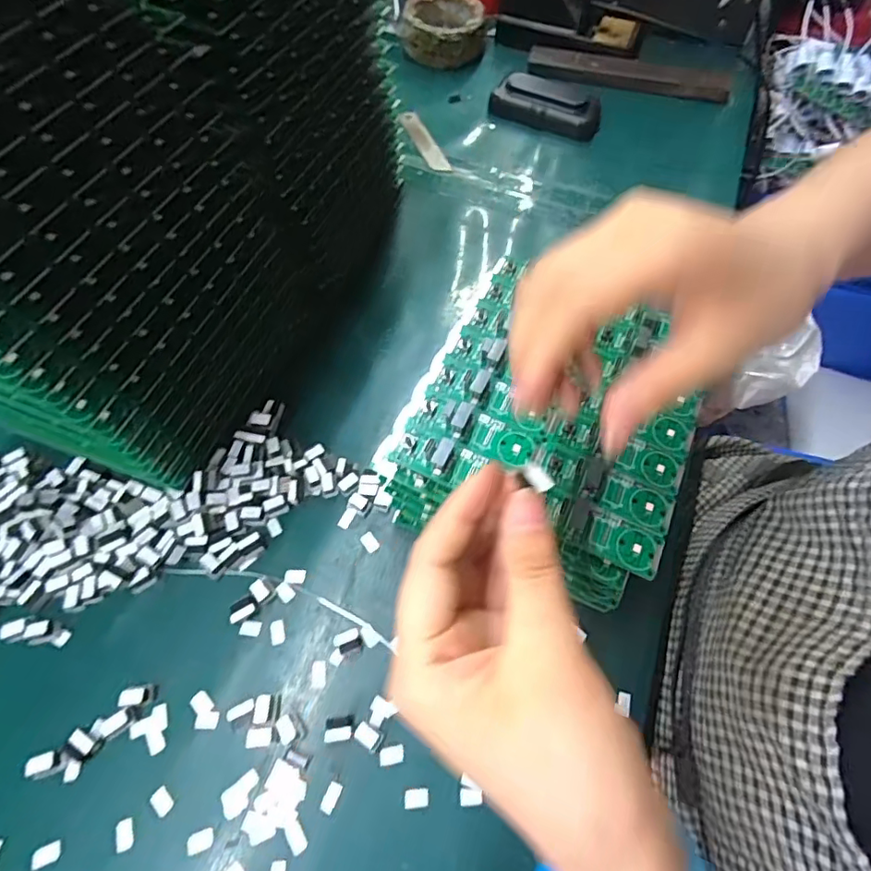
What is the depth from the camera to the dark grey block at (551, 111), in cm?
54.0
